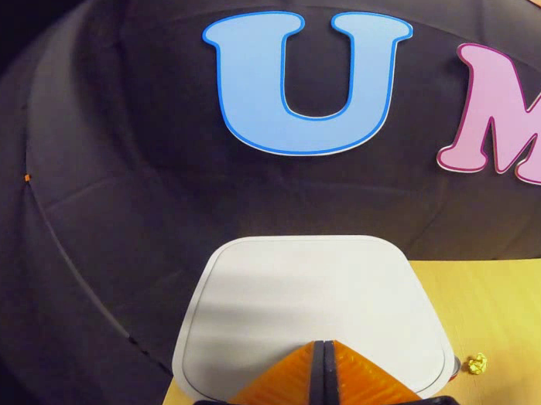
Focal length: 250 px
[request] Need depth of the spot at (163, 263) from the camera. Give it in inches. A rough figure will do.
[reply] 27 in.
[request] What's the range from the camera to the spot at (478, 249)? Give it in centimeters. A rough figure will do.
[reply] 50 cm.
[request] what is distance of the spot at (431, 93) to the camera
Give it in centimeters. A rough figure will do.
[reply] 32 cm.
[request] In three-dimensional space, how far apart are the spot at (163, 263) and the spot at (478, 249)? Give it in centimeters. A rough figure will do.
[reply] 92 cm.
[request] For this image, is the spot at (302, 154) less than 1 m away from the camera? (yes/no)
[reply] Yes.
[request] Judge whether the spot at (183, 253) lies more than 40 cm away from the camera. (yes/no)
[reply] Yes.
